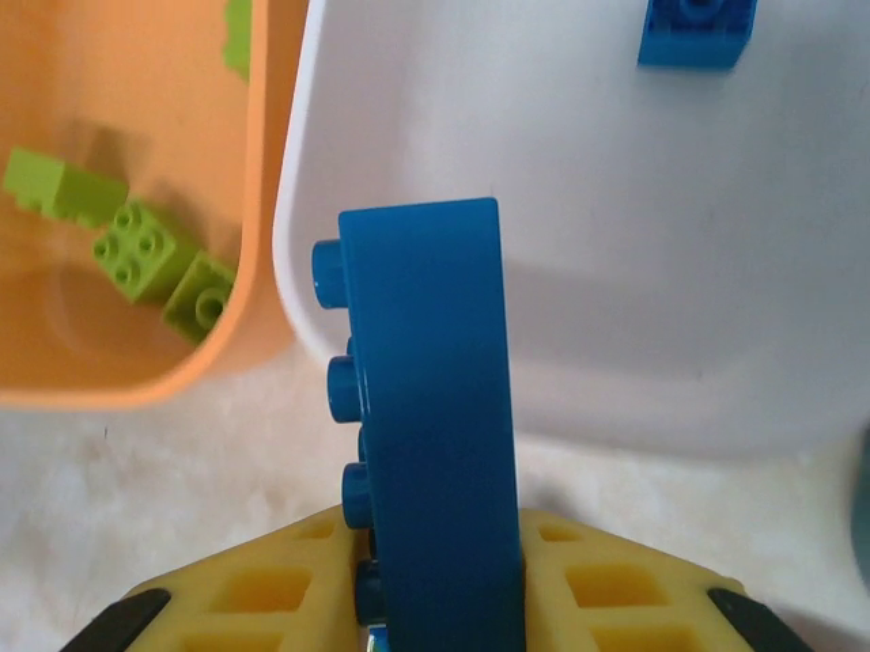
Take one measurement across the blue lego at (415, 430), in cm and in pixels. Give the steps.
True size: about 1.9 cm
Opposite edges: (361, 434), (511, 424)
Apparent size = sqrt((511 - 361)^2 + (434 - 424)^2) = 150 px
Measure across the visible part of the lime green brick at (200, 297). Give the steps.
True size: about 3.1 cm
Opposite edges: (179, 331), (221, 265)
Apparent size = sqrt((221 - 179)^2 + (331 - 265)^2) = 78 px
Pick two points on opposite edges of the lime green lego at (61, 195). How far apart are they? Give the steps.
True size: about 2.2 cm
Opposite edges: (54, 218), (71, 166)
Apparent size = sqrt((71 - 54)^2 + (218 - 166)^2) = 55 px
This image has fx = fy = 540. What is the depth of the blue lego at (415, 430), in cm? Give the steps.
Distance = focal length * true size / apparent size = 540 * 1.9 / 150 = 6.8 cm
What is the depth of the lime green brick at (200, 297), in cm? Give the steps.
Distance = focal length * true size / apparent size = 540 * 3.1 / 78 = 21.5 cm
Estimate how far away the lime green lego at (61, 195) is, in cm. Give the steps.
Distance = focal length * true size / apparent size = 540 * 2.2 / 55 = 21.6 cm
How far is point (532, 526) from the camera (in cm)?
8.1
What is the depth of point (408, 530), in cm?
7.0
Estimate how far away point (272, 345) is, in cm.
19.9
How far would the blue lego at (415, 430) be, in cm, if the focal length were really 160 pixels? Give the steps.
Distance = focal length * true size / apparent size = 160 * 1.9 / 150 = 2.0 cm
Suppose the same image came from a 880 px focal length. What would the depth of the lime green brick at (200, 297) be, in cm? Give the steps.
Distance = focal length * true size / apparent size = 880 * 3.1 / 78 = 35.0 cm
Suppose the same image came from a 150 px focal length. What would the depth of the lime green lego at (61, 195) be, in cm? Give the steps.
Distance = focal length * true size / apparent size = 150 * 2.2 / 55 = 6.0 cm
